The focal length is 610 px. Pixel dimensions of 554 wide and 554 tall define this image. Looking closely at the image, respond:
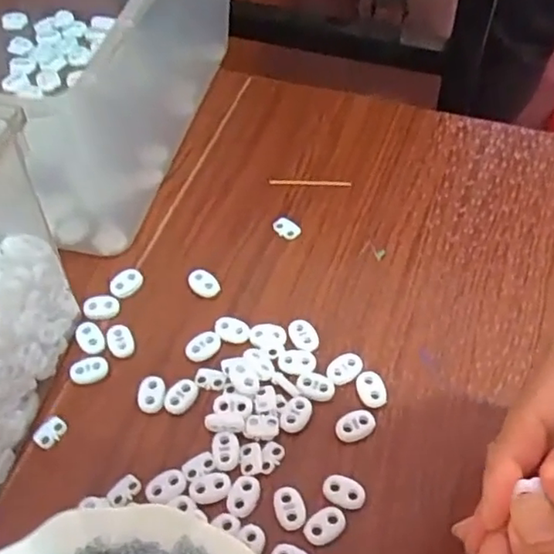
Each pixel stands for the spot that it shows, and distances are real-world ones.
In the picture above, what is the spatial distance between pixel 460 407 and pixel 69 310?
9.89 inches

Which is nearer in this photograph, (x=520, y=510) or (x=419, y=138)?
(x=520, y=510)

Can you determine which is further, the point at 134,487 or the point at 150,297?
the point at 150,297

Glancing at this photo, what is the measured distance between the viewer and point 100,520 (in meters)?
0.293

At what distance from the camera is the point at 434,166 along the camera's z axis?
468 millimetres

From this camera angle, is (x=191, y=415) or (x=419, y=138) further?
(x=419, y=138)

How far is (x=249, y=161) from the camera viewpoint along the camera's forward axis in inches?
18.80

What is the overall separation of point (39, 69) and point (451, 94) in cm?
52.2

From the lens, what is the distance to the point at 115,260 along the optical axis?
0.420 m

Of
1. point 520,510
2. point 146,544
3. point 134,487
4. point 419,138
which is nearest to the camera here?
point 520,510

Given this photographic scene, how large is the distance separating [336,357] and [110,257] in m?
0.171

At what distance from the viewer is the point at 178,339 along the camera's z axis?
37.7 centimetres

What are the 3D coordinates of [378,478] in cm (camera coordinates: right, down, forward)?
(5.5, 10.9, 31.8)

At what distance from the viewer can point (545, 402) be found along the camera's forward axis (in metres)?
0.231

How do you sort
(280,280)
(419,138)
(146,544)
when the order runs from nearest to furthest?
1. (146,544)
2. (280,280)
3. (419,138)

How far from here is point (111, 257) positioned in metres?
0.421

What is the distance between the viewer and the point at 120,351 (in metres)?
0.373

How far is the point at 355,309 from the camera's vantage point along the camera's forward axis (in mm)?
388

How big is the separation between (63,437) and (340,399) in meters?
0.164

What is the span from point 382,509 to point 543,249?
21.4 cm

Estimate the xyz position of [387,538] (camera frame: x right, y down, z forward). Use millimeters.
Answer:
(57, 135, 298)

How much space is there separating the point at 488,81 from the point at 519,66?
4.0 centimetres

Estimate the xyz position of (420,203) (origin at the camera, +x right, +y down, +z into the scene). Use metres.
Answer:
(0.103, -0.051, 0.442)
